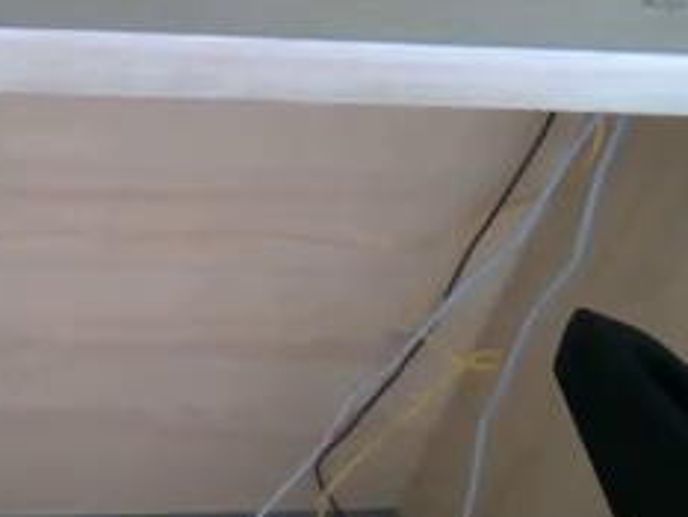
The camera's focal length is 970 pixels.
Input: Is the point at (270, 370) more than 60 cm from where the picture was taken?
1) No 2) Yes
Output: 2) Yes
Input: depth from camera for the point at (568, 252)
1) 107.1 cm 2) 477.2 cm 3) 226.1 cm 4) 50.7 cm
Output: 1) 107.1 cm
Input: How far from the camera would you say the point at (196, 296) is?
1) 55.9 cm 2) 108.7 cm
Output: 2) 108.7 cm
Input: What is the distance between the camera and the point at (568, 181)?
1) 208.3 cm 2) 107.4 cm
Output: 2) 107.4 cm
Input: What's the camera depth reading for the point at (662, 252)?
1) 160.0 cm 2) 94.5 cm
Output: 2) 94.5 cm
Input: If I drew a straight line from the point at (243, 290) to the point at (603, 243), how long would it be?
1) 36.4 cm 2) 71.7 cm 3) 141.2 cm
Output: 1) 36.4 cm
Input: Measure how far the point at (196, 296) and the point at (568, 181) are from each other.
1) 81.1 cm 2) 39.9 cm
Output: 2) 39.9 cm
